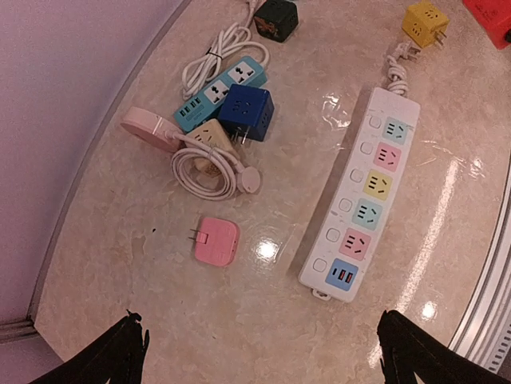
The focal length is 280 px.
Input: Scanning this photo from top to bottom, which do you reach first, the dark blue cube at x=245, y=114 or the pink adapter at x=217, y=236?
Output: the dark blue cube
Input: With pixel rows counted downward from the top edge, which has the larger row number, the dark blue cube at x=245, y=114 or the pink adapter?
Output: the pink adapter
